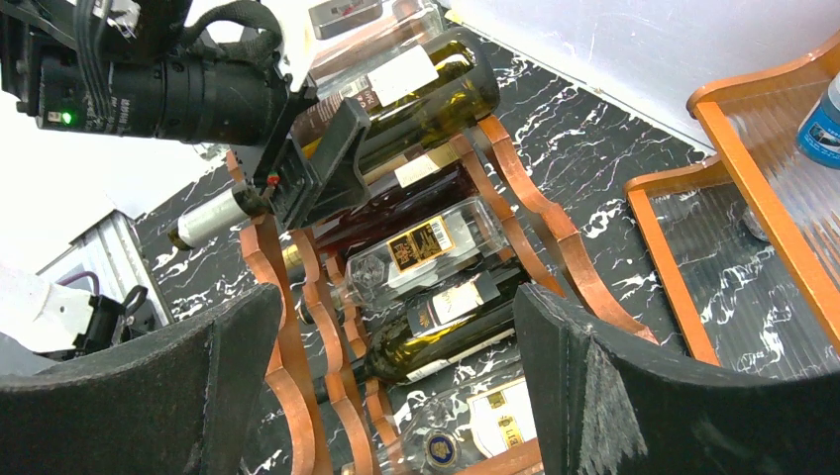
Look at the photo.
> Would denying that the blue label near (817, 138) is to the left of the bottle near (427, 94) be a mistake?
no
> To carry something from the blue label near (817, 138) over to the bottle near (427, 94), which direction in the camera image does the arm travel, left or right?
left
